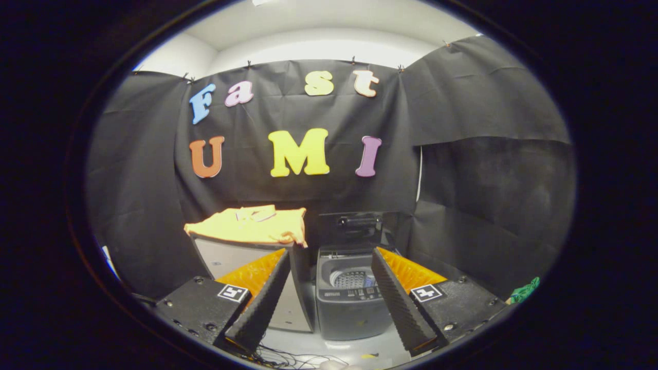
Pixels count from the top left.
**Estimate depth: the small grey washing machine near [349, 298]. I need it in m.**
Looks like 0.437 metres.

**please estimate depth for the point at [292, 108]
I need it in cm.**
The point at [292, 108] sits about 88.5 centimetres away.

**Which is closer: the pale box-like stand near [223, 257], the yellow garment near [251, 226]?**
That's the pale box-like stand.

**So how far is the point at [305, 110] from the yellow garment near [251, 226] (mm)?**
Roughly 809 millimetres.

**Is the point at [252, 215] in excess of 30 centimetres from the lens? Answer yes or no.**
yes

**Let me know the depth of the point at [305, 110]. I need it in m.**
Looks like 0.898 metres.

